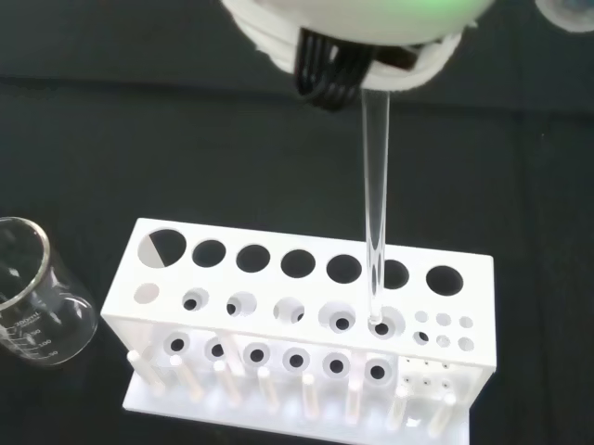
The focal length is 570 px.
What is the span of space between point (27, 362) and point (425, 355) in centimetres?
28.7

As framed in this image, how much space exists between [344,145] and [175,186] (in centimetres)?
15.8

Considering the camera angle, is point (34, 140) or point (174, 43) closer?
point (34, 140)

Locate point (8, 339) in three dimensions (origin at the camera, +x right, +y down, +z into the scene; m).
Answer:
(-0.190, 0.076, 0.373)

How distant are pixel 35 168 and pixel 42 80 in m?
0.120

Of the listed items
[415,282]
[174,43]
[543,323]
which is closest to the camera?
[415,282]

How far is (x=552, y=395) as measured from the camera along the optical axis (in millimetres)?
389

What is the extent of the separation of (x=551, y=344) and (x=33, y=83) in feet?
1.763

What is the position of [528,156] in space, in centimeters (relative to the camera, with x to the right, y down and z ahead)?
(20.3, -6.0, 50.8)

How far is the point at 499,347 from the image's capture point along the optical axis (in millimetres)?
409

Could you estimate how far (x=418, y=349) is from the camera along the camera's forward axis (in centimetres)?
32.0

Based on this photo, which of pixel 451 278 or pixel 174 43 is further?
pixel 174 43

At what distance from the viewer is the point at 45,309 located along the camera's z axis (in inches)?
14.36

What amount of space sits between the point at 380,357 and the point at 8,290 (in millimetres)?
269

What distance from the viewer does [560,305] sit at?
0.426 m

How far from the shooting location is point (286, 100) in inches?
22.01

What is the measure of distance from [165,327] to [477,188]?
282 millimetres

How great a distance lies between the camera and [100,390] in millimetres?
403

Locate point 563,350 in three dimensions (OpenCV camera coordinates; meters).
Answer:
(0.187, 0.091, 0.406)

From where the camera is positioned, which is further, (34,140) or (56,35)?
(56,35)

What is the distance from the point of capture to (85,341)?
0.422 m

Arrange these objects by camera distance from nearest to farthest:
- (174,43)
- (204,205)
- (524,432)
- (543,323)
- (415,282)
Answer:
(415,282)
(524,432)
(543,323)
(204,205)
(174,43)

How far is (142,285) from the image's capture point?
1.151ft
